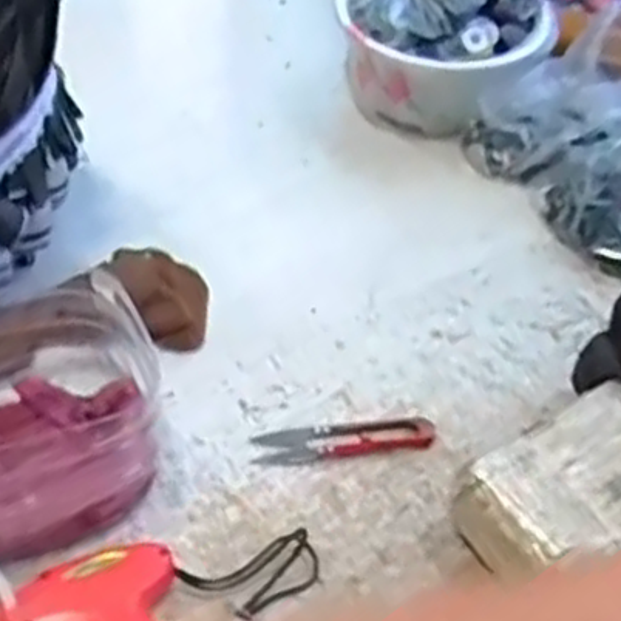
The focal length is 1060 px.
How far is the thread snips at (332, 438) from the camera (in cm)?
68.8
